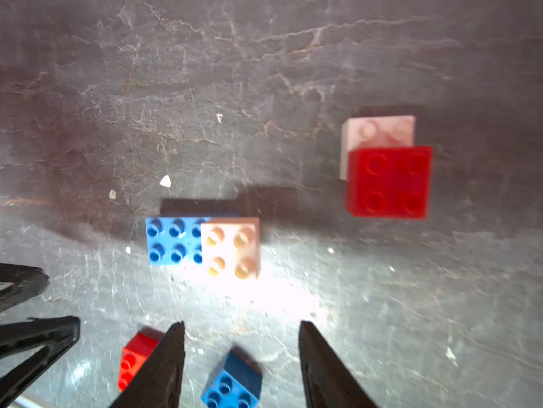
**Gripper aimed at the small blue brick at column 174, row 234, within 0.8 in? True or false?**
False

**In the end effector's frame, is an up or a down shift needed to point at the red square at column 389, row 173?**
Up

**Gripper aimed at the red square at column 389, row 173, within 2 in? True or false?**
False

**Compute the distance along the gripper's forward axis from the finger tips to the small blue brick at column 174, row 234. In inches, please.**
2.7 in

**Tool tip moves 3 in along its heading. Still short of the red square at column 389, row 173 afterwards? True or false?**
False

